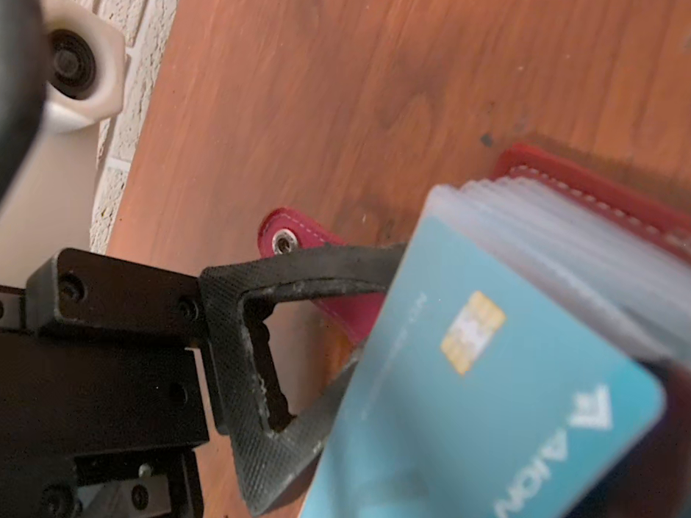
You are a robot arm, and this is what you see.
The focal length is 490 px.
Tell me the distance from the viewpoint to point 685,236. I'd estimate 90 mm.
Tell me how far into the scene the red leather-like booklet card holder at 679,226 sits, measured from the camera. Somewhere near 91 mm.
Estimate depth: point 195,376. Close to 142 mm.
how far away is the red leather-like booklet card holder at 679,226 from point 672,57 Estimated: 28 mm.
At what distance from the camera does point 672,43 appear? It's 97 mm away.
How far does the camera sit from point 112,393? The camera is 117 mm from point 112,393.
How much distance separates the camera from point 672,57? Approximately 96 mm.
